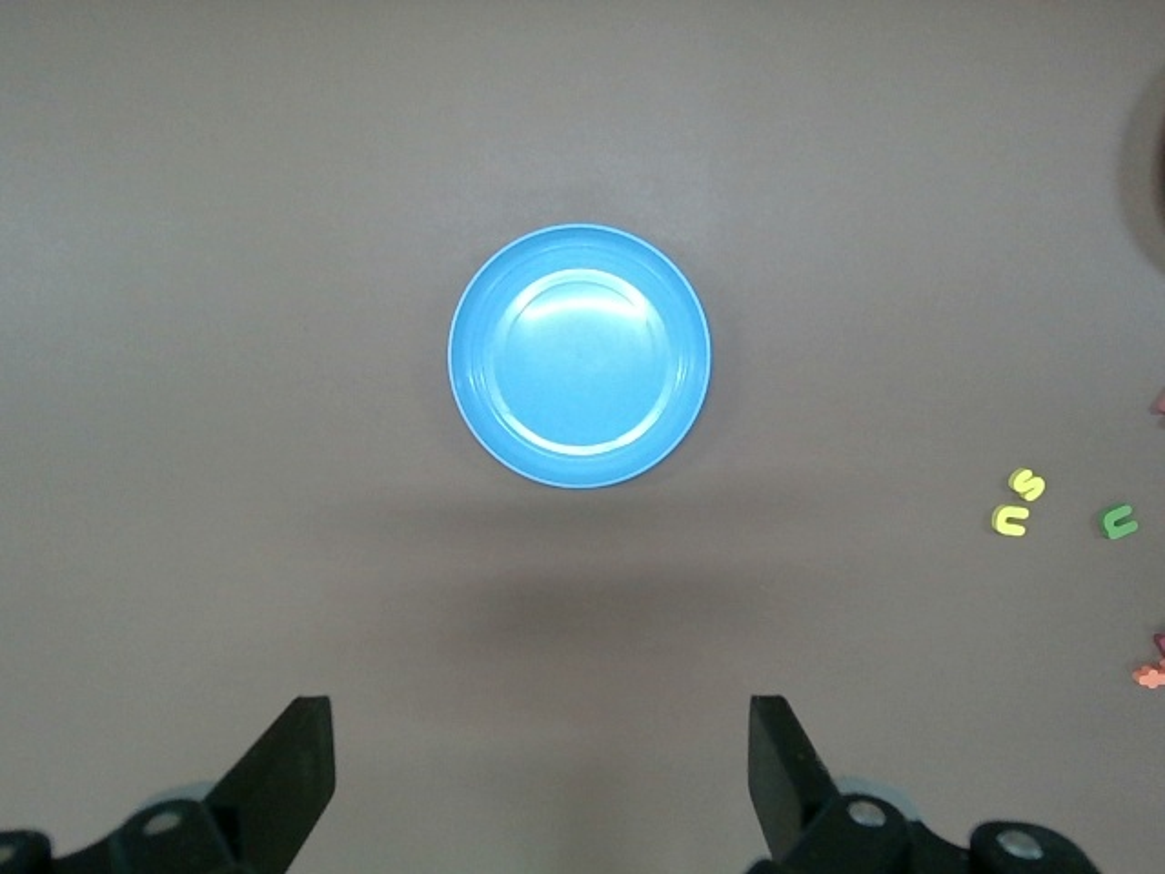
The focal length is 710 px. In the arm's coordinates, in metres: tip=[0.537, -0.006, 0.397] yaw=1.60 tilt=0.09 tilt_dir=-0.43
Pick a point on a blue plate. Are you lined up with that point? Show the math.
Blue plate: pixel (579, 345)
Spot straight below the gripper: (596, 437)
Gap right in the picture ~ -0.011 m
Gap up in the picture ~ 0.072 m
Picture right, in the arm's axes = (cos(yaw), sin(yaw)) = (cos(1.60), sin(1.60)) = (-0.029, 1.000)
Picture up, in the arm's axes = (-sin(yaw), cos(yaw)) = (-1.000, -0.029)
Move = gap right * picture right + gap up * picture up = -0.011 * (-0.029, 1.000) + 0.072 * (-1.000, -0.029) = (-0.072, -0.013) m
Target = tip + move = (0.537, -0.006) + (-0.072, -0.013) = (0.465, -0.019) m
Distance to move = sqrt((-0.072)**2 + (-0.013)**2) = 0.073 m
Lined up (within 0.02 m)? 0.073 >= 0.02, so no
